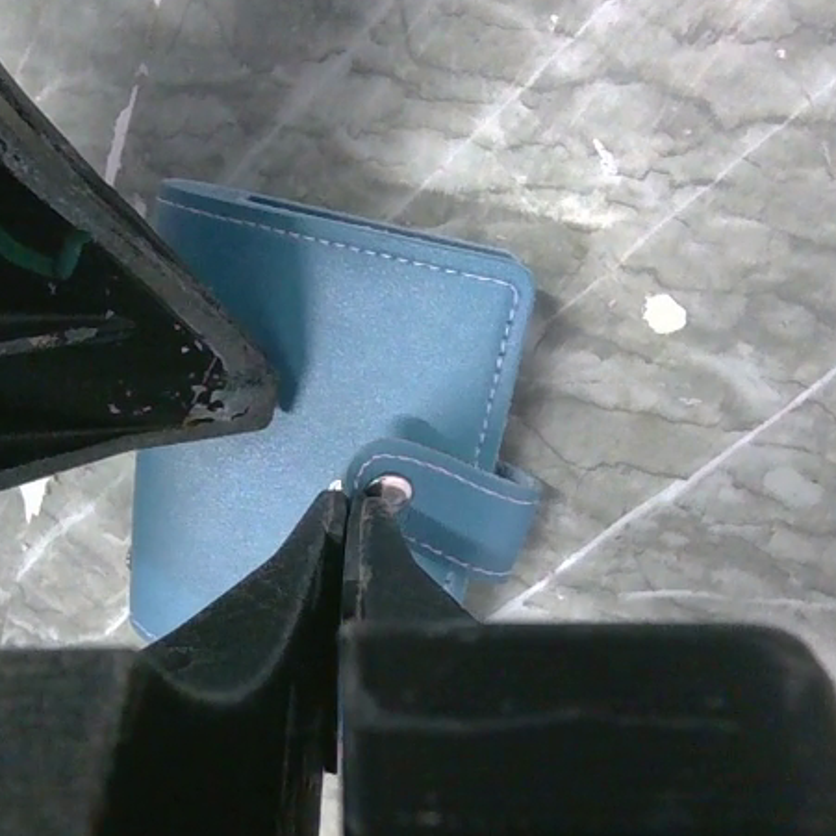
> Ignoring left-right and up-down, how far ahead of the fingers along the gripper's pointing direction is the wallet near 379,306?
2.6 cm
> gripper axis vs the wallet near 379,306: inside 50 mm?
yes
